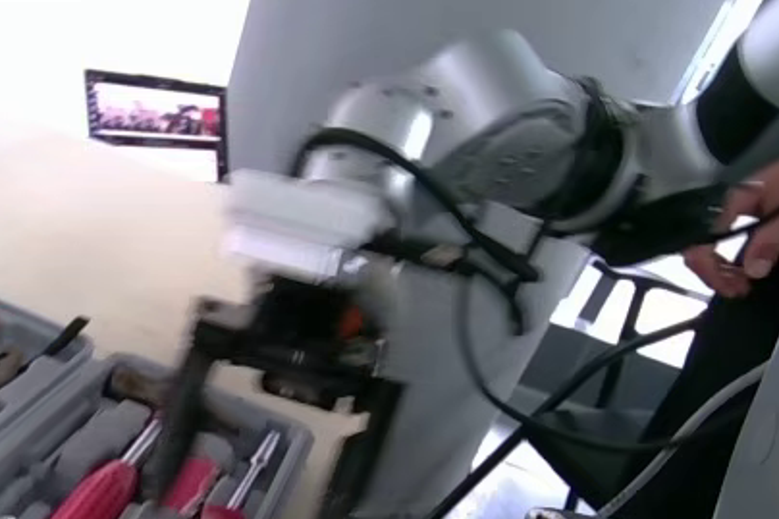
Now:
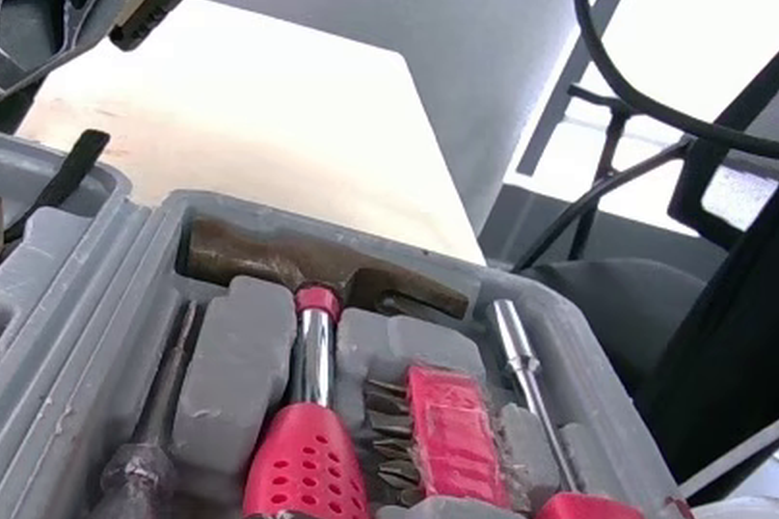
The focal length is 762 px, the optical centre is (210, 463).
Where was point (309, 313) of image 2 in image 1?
[155, 422]
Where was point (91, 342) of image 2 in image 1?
[34, 421]
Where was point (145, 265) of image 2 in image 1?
[78, 390]
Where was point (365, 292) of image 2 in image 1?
[204, 418]
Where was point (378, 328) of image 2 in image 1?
hidden
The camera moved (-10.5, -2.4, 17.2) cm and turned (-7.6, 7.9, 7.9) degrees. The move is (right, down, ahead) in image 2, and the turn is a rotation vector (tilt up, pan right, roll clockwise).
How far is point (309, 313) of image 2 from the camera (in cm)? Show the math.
Match in image 1: (155, 422)
Lens distortion: small
Corrected for the turn = (155, 422) rotated by (7.6, -7.9, -7.9) degrees = (34, 333)
Disparity in x = 34 - 309 = -275 px
Pixels from centre = 34 - 210 = -176 px
Depth = (focal length * move right - pixels from centre * move ahead) / disparity = (762 * (-10.5) - (-176) * 17.2) / (-275) = (-8001 - (-3027.2)) / (-275) = -4973.8 / (-275) = 18.1 cm
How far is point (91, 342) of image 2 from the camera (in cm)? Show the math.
Match in image 1: (34, 421)
Lens distortion: small
Corrected for the turn = (34, 421) rotated by (7.6, -7.9, -7.9) degrees = (-96, 348)
Disparity in x = -96 - 91 = -187 px
Pixels from centre = -96 - 210 = -306 px
Depth = (focal length * move right - pixels from centre * move ahead) / disparity = (762 * (-10.5) - (-306) * 17.2) / (-187) = (-8001 - (-5263.2)) / (-187) = -2737.8 / (-187) = 14.6 cm
